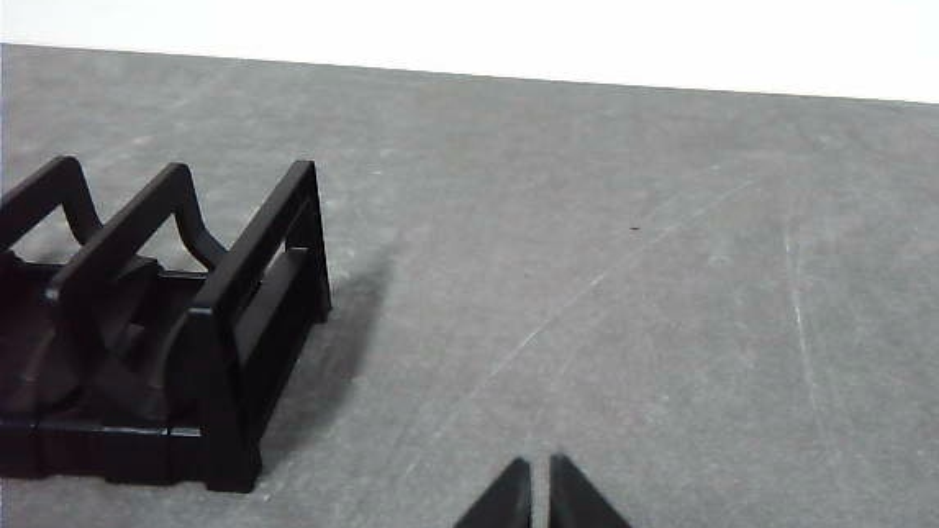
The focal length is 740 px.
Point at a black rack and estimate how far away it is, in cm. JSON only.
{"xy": [143, 371], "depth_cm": 27.7}
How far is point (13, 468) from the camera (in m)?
0.261
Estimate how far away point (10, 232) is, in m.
0.275
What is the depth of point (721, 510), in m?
0.273
